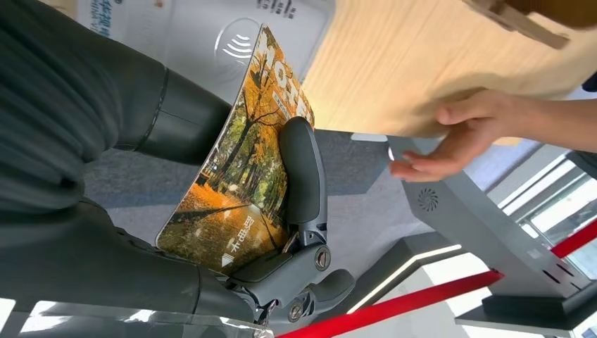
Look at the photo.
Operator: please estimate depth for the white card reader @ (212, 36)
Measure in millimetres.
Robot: 155 millimetres.
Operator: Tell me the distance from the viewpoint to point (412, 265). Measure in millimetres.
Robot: 2594 millimetres.
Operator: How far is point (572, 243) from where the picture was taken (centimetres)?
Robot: 101.2 centimetres.
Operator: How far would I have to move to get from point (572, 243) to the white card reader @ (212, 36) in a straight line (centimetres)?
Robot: 132.9 centimetres.
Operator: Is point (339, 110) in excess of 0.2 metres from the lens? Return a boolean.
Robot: True
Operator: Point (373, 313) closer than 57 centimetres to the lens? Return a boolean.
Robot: False
